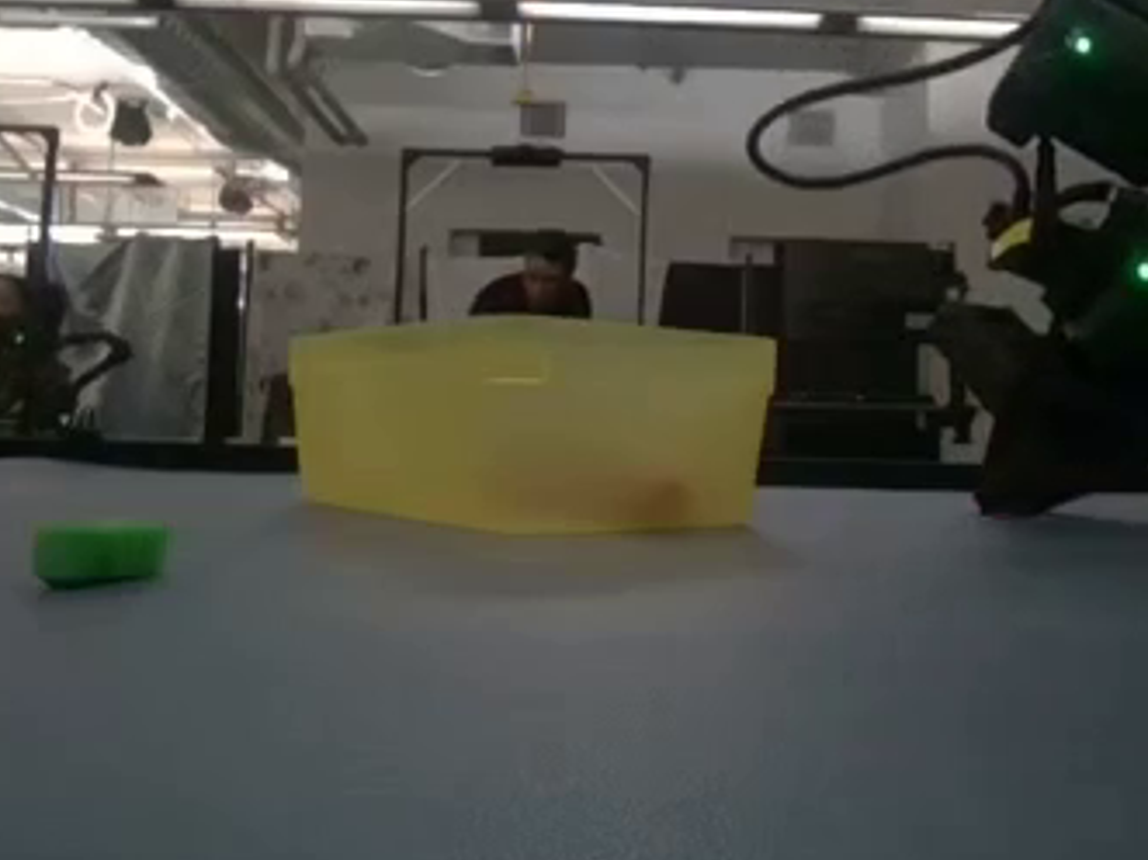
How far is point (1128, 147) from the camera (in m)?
0.432
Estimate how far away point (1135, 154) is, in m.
0.449
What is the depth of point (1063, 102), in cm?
43.8
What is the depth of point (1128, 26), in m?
0.432
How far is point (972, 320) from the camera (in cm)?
43.9
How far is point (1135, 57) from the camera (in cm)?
42.5
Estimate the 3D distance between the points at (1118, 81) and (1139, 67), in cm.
0.9
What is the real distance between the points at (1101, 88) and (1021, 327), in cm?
9.5
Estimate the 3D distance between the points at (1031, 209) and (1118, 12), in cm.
8.7
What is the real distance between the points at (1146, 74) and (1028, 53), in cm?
4.3
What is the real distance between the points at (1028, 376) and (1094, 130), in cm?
10.1
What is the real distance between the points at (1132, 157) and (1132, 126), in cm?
3.9
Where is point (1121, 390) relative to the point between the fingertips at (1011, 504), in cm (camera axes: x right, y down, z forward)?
2.3, -5.8, -6.4
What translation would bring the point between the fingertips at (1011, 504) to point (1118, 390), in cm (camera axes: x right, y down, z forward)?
2.1, -5.8, -6.5
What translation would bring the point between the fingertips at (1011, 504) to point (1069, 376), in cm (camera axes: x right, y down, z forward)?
-1.1, -6.5, -9.8
